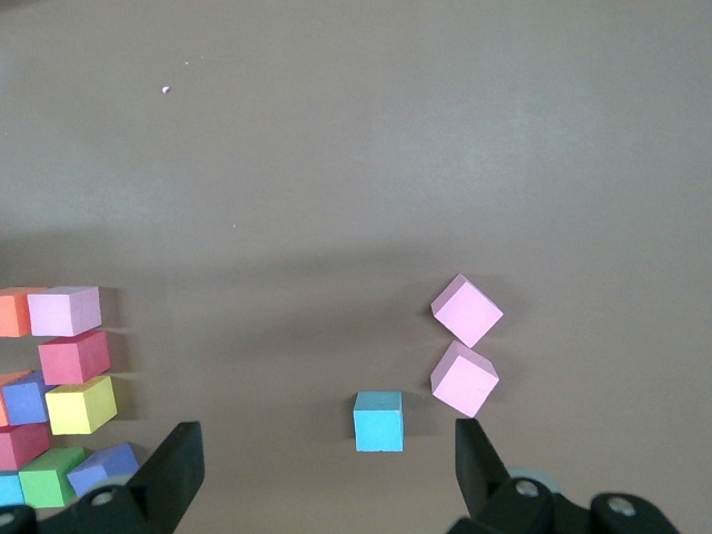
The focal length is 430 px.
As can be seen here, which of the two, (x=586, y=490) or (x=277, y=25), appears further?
(x=586, y=490)

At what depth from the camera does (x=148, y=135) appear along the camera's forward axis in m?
0.591

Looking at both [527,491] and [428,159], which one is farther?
[428,159]

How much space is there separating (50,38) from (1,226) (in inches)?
11.04

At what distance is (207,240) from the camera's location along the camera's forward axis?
0.606 meters

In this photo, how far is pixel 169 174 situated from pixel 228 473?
45.7cm

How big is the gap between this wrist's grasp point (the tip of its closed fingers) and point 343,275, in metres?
0.431

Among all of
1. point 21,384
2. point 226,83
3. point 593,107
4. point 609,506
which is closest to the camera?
point 609,506

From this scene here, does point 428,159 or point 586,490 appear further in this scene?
point 586,490

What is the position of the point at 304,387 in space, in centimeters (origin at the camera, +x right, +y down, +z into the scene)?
(-7.9, 17.2, 62.4)

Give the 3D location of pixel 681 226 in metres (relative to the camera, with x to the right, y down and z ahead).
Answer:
(0.405, -0.053, 0.535)

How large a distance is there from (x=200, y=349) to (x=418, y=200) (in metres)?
0.381

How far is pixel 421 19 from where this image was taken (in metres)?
0.532

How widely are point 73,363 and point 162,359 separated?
0.373 ft

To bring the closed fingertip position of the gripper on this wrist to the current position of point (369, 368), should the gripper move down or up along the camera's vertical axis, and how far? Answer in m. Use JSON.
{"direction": "down", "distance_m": 0.081}

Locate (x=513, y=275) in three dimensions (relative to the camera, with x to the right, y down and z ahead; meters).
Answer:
(0.204, 0.008, 0.567)

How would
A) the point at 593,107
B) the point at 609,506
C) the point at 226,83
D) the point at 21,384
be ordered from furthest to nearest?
the point at 21,384 > the point at 226,83 > the point at 593,107 > the point at 609,506

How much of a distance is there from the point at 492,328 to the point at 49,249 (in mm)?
652

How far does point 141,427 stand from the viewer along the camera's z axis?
66.5cm

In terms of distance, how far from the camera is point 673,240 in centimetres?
53.9

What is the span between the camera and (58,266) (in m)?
0.637

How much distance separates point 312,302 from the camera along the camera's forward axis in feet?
1.977

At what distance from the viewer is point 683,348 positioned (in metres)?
0.557

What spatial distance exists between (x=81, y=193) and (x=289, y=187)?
308 mm

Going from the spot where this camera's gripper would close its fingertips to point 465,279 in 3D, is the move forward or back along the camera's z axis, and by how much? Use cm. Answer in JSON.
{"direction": "forward", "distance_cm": 36.6}

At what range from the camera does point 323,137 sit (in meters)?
0.567

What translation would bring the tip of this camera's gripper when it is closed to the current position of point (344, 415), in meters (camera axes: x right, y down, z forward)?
(-0.010, 0.153, 0.460)
